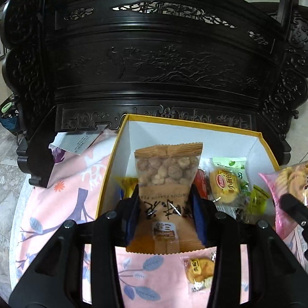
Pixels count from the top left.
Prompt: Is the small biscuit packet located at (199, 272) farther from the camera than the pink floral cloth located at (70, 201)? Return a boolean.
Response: false

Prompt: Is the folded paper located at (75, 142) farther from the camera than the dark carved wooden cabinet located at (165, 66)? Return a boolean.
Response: true

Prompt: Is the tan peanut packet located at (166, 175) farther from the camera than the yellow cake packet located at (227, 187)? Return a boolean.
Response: false

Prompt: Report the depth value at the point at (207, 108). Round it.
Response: Approximately 37 cm.

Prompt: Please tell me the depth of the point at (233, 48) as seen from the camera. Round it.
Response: Its depth is about 24 cm.

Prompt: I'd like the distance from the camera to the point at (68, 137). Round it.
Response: Roughly 40 cm from the viewpoint.

